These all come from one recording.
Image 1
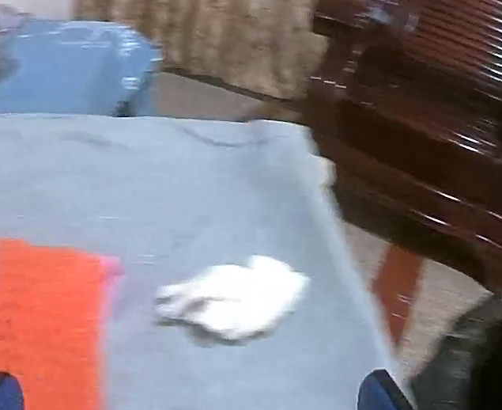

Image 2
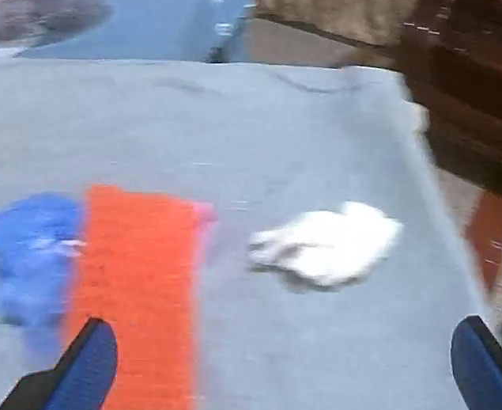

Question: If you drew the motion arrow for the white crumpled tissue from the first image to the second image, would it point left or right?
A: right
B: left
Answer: A

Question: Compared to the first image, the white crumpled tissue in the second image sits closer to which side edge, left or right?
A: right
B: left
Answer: A

